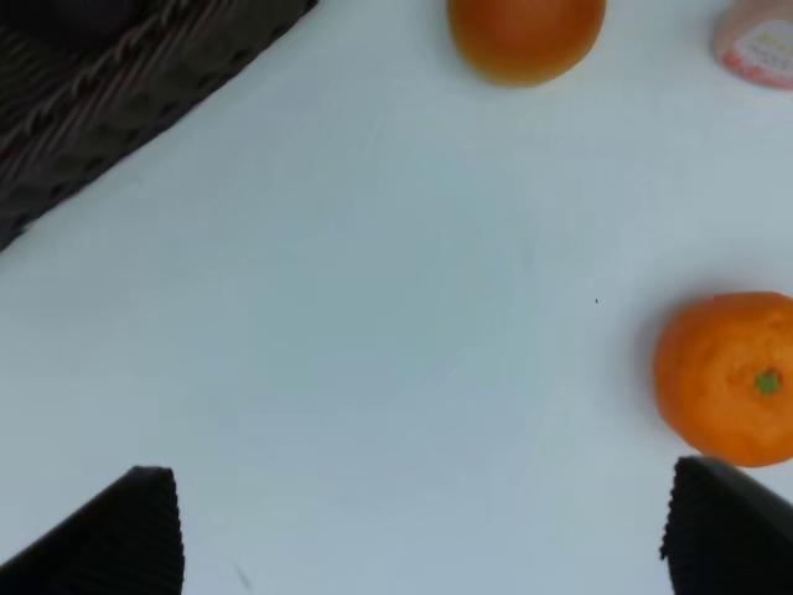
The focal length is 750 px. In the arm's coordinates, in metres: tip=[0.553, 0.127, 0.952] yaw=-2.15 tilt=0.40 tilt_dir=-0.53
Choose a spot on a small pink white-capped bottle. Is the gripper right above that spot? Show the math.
Small pink white-capped bottle: at (752, 46)
Where the gripper would land: (419, 365)
Gap right in the image ≈ 0.132 m
Gap up in the image ≈ 0.129 m
Image right, in the arm's axes = (cos(yaw), sin(yaw)) = (cos(-2.15), sin(-2.15)) = (-0.547, -0.837)
Image up, in the arm's axes = (-sin(yaw), cos(yaw)) = (0.837, -0.547)
Move = gap right × image right + gap up × image up = 0.132 × (-0.547, -0.837) + 0.129 × (0.837, -0.547) = (0.036, -0.181) m
Target = tip + move = (0.553, 0.127) + (0.036, -0.181) = (0.589, -0.054) m
Distance to move = √(0.036² + (-0.181)²) = 0.185 m
Lined up (within 0.02 m)? 0.185 ≥ 0.02, so no
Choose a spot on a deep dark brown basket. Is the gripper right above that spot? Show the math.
Deep dark brown basket: at (78, 112)
Where the gripper would land: (419, 365)
Gap right in the image ≈ -0.109 m
Gap up in the image ≈ 0.091 m
Image right, in the arm's axes = (cos(yaw), sin(yaw)) = (cos(-2.15), sin(-2.15)) = (-0.547, -0.837)
Image up, in the arm's axes = (-sin(yaw), cos(yaw)) = (0.837, -0.547)
Move = gap right × image right + gap up × image up = -0.109 × (-0.547, -0.837) + 0.091 × (0.837, -0.547) = (0.136, 0.041) m
Target = tip + move = (0.553, 0.127) + (0.136, 0.041) = (0.689, 0.168) m
Distance to move = √(0.136² + 0.041²) = 0.142 m
Lined up (within 0.02 m)? 0.142 ≥ 0.02, so no
